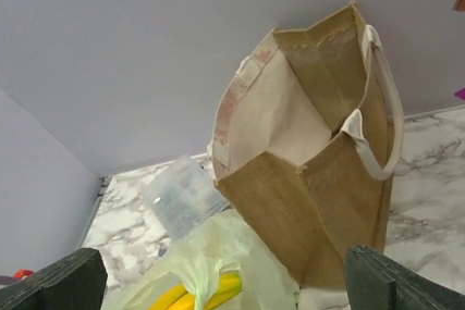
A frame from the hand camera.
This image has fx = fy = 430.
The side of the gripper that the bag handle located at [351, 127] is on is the right.
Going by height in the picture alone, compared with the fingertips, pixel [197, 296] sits lower.
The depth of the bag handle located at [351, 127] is 46.7 centimeters.
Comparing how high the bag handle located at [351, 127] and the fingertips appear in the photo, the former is higher.
